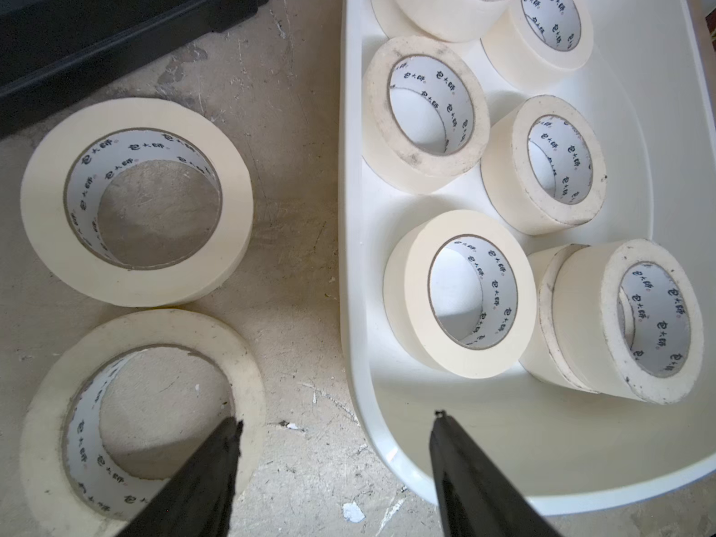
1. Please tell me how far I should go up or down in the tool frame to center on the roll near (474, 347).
It's 63 mm down in the gripper's frame.
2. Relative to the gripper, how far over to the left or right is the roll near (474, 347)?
Around 95 mm right.
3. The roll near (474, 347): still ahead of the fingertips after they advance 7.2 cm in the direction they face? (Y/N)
Y
